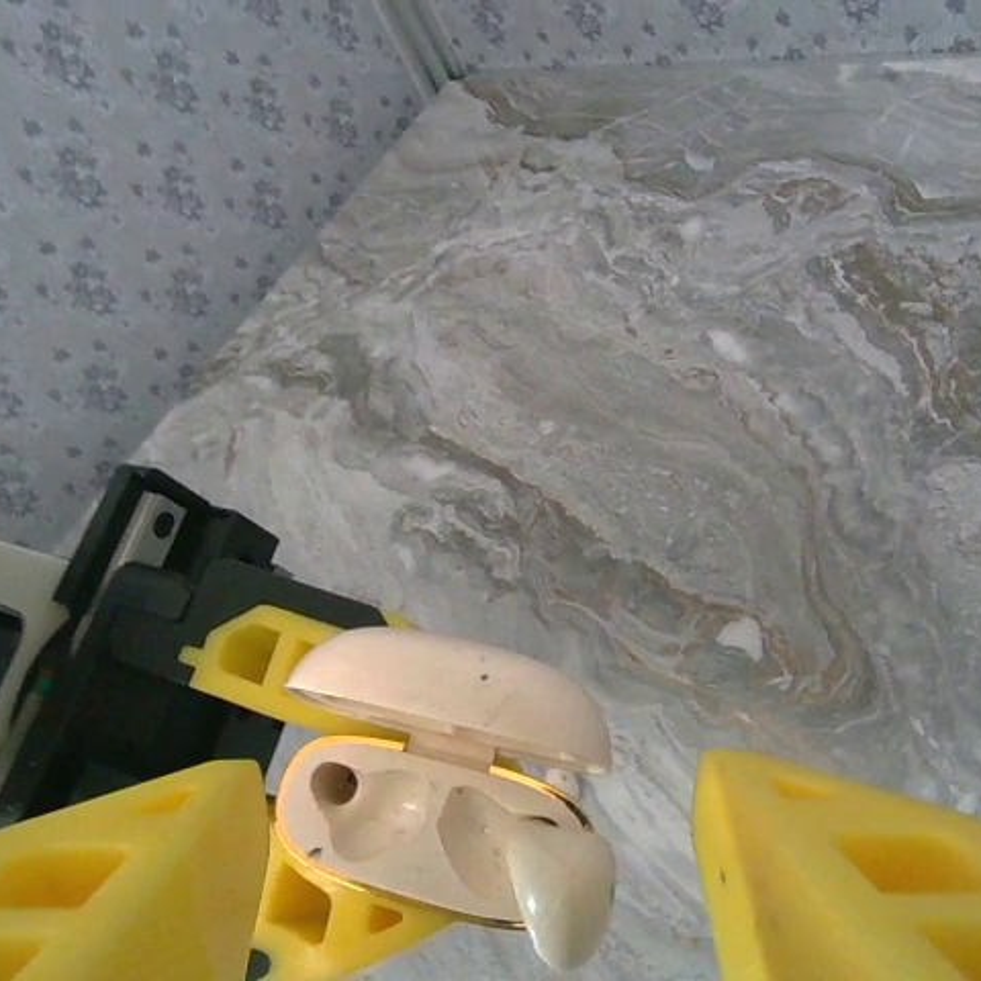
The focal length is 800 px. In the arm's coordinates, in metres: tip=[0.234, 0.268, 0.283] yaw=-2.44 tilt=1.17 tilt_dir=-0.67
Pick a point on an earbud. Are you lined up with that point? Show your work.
Earbud: pixel (561, 867)
Spot straight below the gripper: (568, 855)
Error right in the picture ≈ -0.001 m
Error up in the picture ≈ -0.002 m
Picture right, in the arm's axes = (cos(yaw), sin(yaw)) = (cos(-2.44), sin(-2.44)) = (-0.764, -0.645)
Picture up, in the arm's axes = (-sin(yaw), cos(yaw)) = (0.645, -0.764)
Move = error right × picture right + error up × picture up = -0.001 × (-0.764, -0.645) + (-0.002) × (0.645, -0.764) = (-0.001, 0.002) m
New position = tip + move = (0.234, 0.268) + (-0.001, 0.002) = (0.233, 0.270) m
Distance to move = √((-0.001)² + 0.002²) = 0.002 m
Lined up (within 0.02 m)? 0.002 < 0.02, so yes
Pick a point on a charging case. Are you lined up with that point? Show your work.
Charging case: pixel (411, 818)
Spot straight below the gripper: (568, 855)
Error right in the picture ≈ -0.026 m
Error up in the picture ≈ 0.009 m
Picture right, in the arm's axes = (cos(yaw), sin(yaw)) = (cos(-2.44), sin(-2.44)) = (-0.764, -0.645)
Picture up, in the arm's axes = (-sin(yaw), cos(yaw)) = (0.645, -0.764)
Move = error right × picture right + error up × picture up = -0.026 × (-0.764, -0.645) + 0.009 × (0.645, -0.764) = (0.026, 0.010) m
New position = tip + move = (0.234, 0.268) + (0.026, 0.010) = (0.260, 0.278) m
Distance to move = √(0.026² + 0.010²) = 0.028 m
Lined up (within 0.02 m)? 0.028 ≥ 0.02, so no
